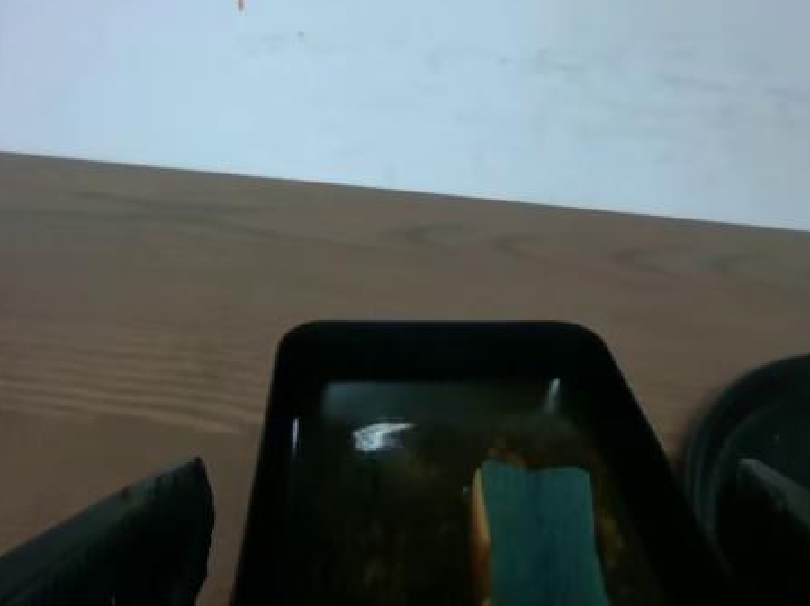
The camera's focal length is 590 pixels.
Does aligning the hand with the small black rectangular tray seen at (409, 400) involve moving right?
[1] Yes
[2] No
[2] No
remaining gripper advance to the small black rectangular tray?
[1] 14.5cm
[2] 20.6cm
[2] 20.6cm
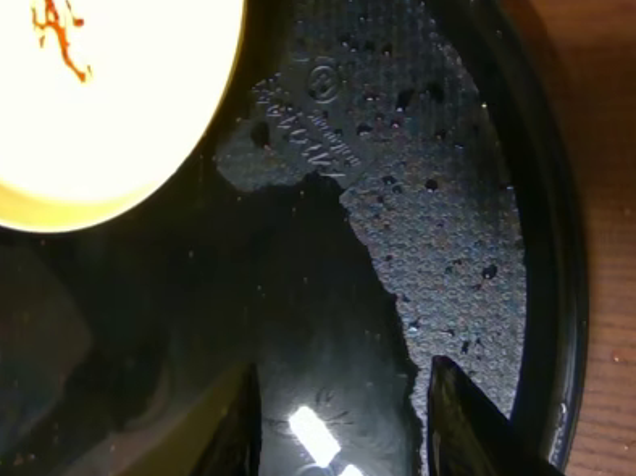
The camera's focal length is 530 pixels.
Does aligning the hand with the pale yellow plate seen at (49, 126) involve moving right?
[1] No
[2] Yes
[1] No
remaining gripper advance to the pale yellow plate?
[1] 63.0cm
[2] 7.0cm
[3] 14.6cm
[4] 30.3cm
[3] 14.6cm
